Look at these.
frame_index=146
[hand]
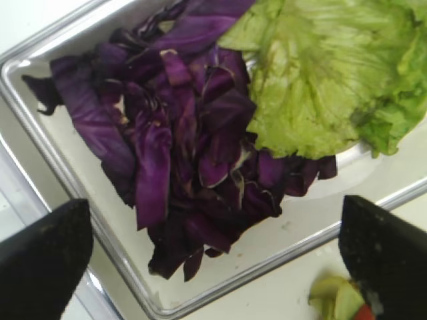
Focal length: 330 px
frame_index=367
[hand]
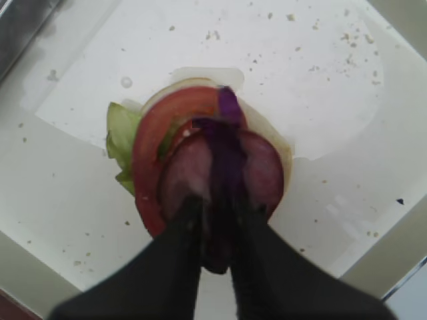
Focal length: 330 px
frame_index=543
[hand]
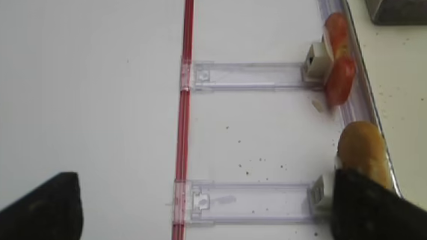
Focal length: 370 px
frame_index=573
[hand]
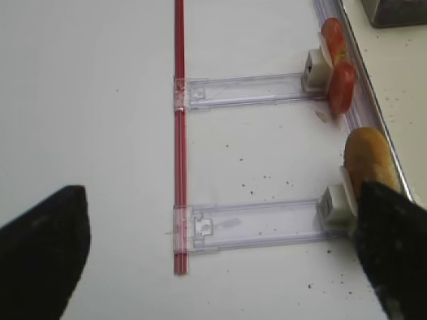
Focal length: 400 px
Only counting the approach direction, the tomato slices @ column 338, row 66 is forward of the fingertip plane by 24.0 cm.
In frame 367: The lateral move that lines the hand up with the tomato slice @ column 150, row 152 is 3.1 cm left.
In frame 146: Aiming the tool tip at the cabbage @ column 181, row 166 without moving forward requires 1.7 cm left and 0.2 cm up.
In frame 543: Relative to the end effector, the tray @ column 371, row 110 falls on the right.
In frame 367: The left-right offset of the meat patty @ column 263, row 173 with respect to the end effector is 2.2 cm right.
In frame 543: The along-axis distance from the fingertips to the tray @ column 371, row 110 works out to 23.5 cm.
